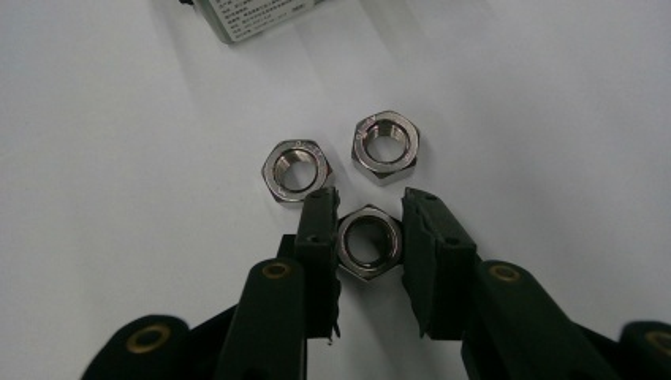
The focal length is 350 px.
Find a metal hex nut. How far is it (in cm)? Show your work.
Location: (366, 269)
Edges: (369, 205), (369, 279)
Size in the image = 279 − 205 = 74 px
True size ≈ 2.0 cm
Distance from the camera = focal length × true size ÷ size in the image = 350 × 2.0 ÷ 74 = 9.5 cm
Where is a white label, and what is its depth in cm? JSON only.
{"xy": [247, 16], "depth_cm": 12.6}
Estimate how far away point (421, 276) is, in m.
0.077
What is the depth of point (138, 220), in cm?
12.6
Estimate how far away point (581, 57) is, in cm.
12.4
